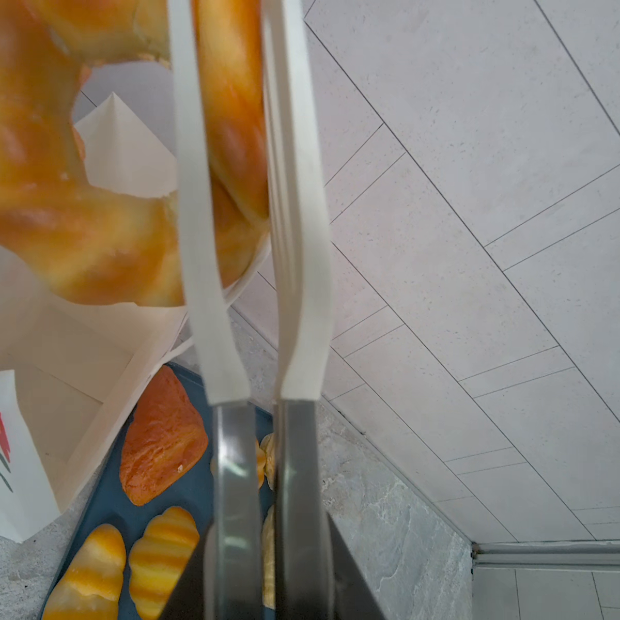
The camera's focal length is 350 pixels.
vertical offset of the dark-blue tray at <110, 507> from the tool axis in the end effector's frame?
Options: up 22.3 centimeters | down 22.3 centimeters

down 22.3 centimeters

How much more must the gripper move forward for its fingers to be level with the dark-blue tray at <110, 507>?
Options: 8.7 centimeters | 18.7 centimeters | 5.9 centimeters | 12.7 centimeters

18.7 centimeters

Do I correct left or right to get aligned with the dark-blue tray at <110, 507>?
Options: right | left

left

